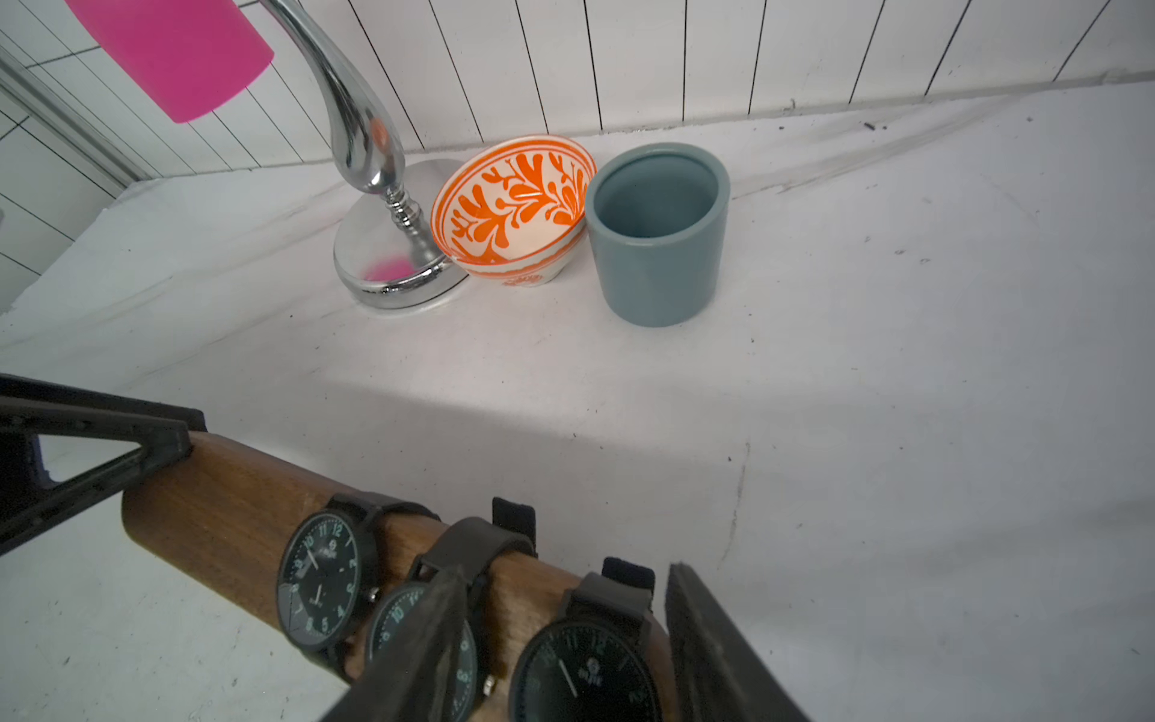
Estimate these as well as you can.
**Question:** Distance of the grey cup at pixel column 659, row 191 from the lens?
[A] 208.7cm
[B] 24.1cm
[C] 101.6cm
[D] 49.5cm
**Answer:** B

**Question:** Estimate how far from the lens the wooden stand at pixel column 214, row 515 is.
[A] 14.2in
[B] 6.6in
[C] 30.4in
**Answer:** B

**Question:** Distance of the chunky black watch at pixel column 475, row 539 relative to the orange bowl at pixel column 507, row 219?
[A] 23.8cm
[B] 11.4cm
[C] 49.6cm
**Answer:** A

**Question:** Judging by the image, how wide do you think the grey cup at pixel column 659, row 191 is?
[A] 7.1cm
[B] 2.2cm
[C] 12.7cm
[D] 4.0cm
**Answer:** A

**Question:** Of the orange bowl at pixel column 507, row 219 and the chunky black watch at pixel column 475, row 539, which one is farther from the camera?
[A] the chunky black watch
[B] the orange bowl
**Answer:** B

